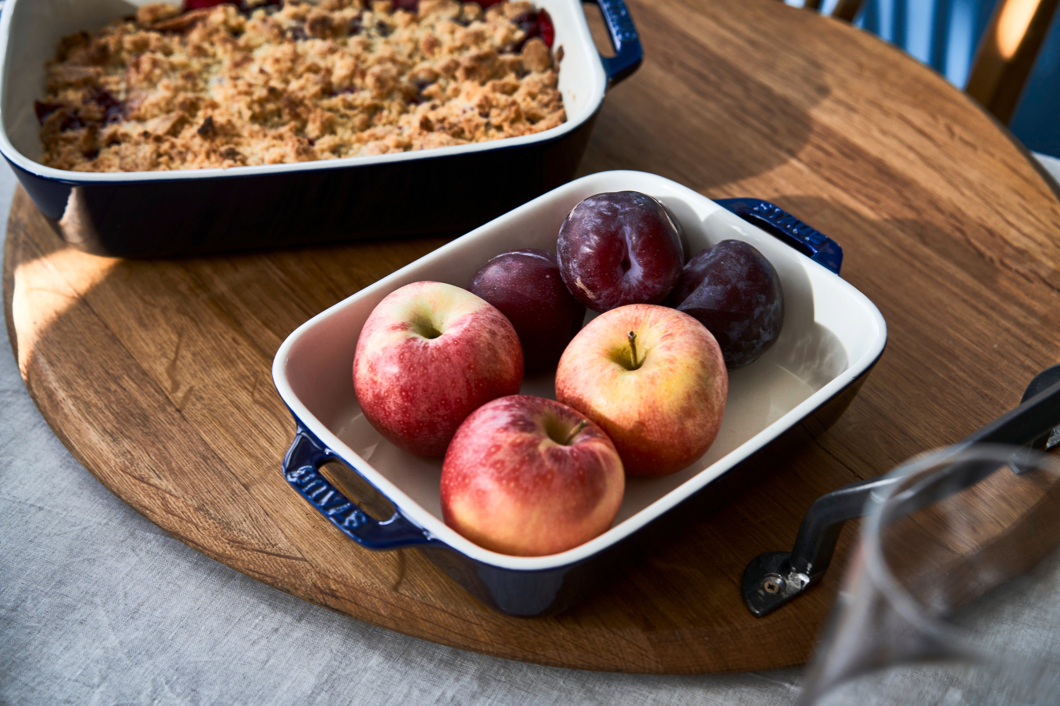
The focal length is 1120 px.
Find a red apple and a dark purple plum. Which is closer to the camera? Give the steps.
Red apple: at (531, 477), depth ≈ 39.4 cm
Dark purple plum: at (619, 251), depth ≈ 47.8 cm
Depths: 39.4 < 47.8
Answer: red apple
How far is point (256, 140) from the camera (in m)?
0.600
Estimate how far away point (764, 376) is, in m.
0.515
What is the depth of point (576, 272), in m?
0.483
